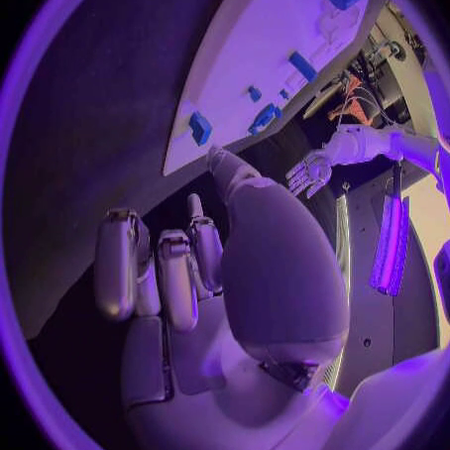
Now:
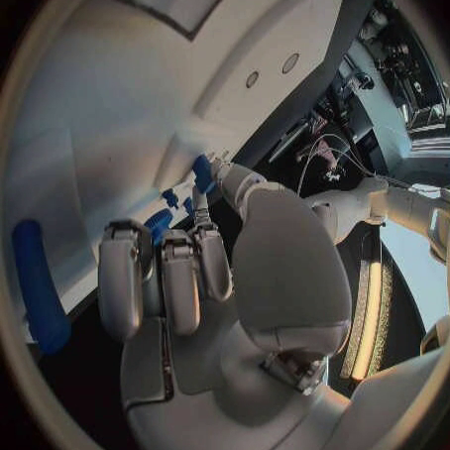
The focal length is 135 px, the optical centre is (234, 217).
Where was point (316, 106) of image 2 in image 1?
[350, 67]
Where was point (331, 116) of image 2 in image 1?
[362, 76]
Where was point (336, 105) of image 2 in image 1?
[365, 68]
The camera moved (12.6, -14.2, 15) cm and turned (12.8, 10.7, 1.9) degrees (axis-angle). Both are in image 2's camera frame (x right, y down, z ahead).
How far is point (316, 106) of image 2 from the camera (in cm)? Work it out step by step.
In image 1: (350, 67)
Lens distortion: too large to triangulate
Depth by eye ≈ 43.4 cm
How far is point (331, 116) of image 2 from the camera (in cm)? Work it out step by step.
In image 1: (362, 76)
Lens distortion: too large to triangulate
Depth by eye ≈ 39.8 cm
